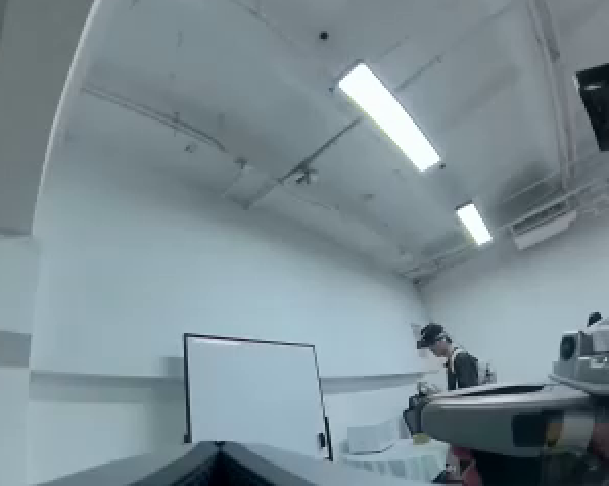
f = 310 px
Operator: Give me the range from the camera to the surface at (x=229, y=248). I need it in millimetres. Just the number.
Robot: 2511
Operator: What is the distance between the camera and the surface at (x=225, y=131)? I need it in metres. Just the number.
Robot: 2.405
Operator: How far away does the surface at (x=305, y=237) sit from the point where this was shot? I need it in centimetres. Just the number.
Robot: 349.8
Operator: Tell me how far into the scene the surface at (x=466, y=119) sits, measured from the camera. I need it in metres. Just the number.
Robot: 2.969
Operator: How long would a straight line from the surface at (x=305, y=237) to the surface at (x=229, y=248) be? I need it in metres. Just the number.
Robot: 1.171
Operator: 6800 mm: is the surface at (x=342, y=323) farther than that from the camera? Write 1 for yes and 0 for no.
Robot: 0
